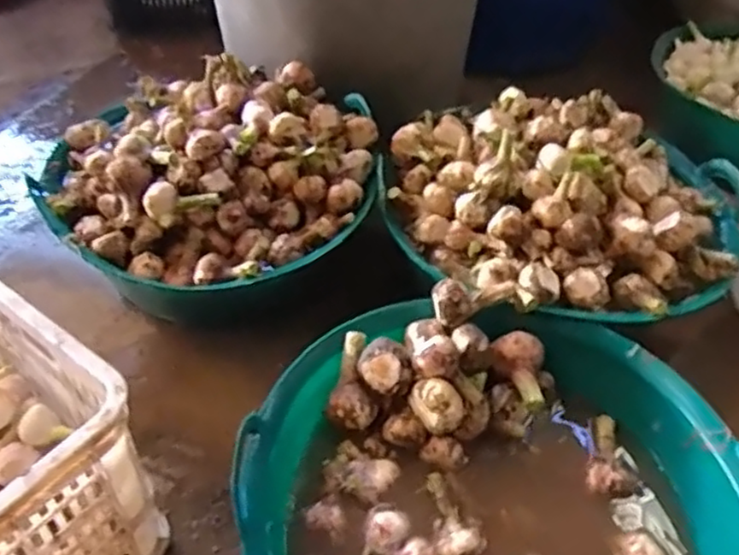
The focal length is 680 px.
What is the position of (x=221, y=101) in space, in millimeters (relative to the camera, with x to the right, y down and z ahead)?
(-250, -297, 1142)

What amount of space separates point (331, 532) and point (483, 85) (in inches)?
51.58

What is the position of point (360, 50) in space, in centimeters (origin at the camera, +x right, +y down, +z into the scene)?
(-1.7, -43.6, 130.7)

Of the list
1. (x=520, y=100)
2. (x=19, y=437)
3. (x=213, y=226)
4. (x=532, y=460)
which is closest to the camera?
(x=19, y=437)

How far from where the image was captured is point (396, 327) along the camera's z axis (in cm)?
88.1

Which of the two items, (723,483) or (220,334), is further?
(220,334)

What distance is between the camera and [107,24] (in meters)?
2.08

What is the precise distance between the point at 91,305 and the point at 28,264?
0.740ft

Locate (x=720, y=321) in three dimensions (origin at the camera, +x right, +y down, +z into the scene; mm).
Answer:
(587, 74, 1160)

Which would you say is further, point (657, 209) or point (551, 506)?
point (657, 209)

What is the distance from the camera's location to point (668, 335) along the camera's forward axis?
1196 mm

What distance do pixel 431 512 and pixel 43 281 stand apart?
829 mm

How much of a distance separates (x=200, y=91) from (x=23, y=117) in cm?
78.4

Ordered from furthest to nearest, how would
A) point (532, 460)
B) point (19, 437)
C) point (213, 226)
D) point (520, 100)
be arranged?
point (520, 100) > point (213, 226) > point (532, 460) > point (19, 437)

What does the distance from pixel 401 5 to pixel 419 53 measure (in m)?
0.12

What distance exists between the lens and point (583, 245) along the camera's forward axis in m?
0.94

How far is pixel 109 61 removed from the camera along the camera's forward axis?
200.5 cm

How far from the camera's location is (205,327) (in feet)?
3.55

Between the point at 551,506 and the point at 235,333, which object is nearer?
the point at 551,506

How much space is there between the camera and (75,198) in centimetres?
105.2

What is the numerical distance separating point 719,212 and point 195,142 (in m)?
0.81

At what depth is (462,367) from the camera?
819 millimetres

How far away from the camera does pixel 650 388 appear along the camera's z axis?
82.2 centimetres
